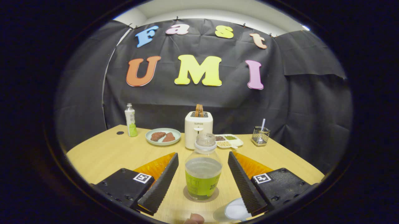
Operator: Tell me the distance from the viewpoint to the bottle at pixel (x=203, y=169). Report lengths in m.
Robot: 0.120
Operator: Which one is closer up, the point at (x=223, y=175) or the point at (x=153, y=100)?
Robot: point at (x=223, y=175)
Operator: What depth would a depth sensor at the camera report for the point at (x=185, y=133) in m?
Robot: 0.423
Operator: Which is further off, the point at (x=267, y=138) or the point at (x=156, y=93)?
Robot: point at (x=156, y=93)
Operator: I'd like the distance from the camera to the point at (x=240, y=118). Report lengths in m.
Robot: 0.716
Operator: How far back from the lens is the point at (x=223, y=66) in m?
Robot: 0.666
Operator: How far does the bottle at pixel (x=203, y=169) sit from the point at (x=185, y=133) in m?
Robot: 0.313
